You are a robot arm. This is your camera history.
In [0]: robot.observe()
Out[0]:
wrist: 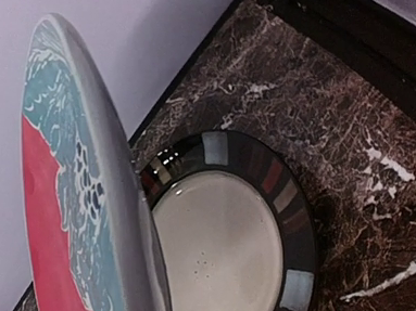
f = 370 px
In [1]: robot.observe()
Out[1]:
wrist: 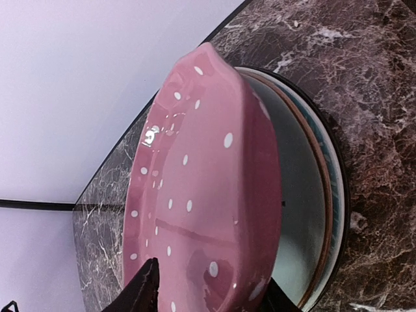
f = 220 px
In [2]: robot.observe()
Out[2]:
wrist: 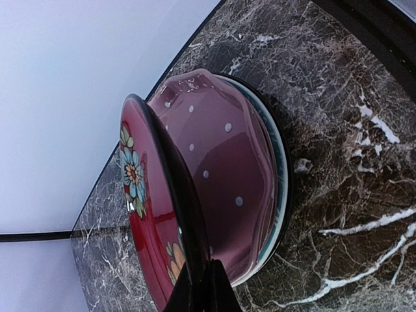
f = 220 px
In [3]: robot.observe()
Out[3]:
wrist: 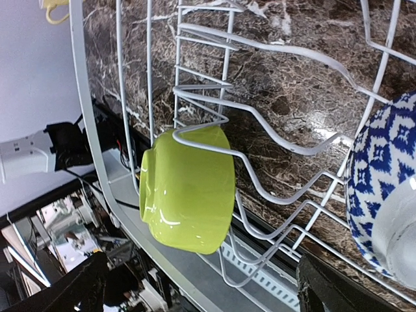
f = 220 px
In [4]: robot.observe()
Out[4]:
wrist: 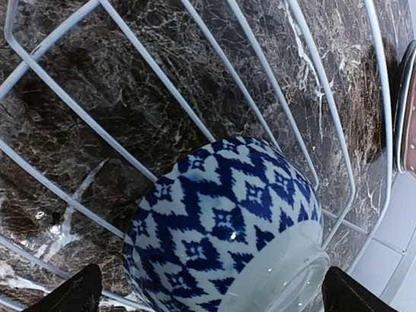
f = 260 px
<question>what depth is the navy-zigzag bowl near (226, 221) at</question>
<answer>3.5 inches</answer>
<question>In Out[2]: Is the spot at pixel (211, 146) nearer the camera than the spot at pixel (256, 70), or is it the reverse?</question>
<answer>the spot at pixel (211, 146)</answer>
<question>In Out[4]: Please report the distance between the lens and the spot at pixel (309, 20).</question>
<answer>6.8 inches</answer>
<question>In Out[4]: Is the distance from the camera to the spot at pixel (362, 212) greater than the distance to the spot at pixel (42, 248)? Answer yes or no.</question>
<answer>yes</answer>
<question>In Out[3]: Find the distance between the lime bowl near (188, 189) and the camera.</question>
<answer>5.4 inches</answer>
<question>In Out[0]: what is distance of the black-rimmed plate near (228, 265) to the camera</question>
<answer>11.1 inches</answer>
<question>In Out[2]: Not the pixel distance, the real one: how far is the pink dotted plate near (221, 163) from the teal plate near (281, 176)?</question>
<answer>1.6 inches</answer>
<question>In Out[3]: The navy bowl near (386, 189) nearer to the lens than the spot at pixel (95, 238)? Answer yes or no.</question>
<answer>yes</answer>
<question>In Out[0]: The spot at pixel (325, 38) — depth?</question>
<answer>11.4 inches</answer>
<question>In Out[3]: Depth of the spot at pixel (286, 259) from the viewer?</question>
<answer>9.0 inches</answer>
